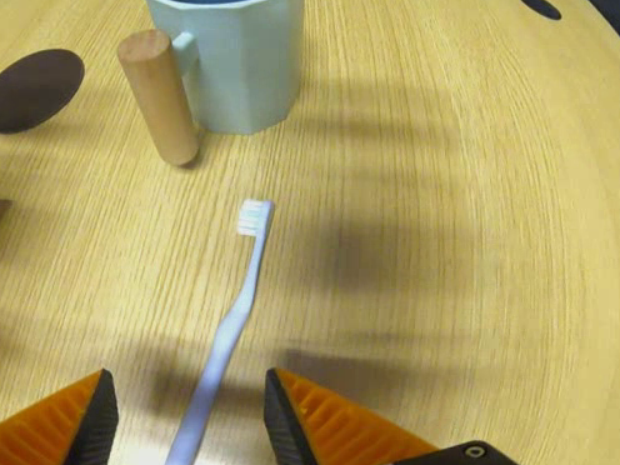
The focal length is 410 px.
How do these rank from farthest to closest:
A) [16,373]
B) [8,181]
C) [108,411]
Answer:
[8,181] → [16,373] → [108,411]

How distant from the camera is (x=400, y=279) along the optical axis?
0.22 m

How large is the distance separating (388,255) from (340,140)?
8.8cm

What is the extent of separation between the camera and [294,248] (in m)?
0.22

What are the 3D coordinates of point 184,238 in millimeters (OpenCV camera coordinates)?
(-68, 3, 219)

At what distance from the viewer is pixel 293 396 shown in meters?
0.13

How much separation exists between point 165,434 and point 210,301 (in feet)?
0.27

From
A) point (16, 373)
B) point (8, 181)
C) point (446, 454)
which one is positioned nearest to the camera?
point (446, 454)

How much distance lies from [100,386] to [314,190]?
16.7 centimetres

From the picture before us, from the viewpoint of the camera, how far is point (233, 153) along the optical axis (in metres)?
0.24

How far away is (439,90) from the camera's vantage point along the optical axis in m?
0.29

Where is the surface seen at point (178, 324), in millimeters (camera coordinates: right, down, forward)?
(-65, 54, 198)

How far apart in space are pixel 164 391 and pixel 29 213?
0.15 meters

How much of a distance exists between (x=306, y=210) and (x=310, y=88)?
4.16 inches

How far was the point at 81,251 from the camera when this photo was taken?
207 mm

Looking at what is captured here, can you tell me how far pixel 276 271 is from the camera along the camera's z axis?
0.711ft

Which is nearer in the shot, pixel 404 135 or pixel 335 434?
pixel 335 434

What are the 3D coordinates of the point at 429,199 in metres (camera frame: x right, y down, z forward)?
(0.075, -0.023, 0.248)

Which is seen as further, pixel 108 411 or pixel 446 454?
pixel 108 411

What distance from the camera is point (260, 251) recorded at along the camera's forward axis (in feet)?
0.72

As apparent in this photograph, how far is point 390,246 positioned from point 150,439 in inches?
6.76

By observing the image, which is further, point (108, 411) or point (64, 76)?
point (64, 76)

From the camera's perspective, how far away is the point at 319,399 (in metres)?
0.13
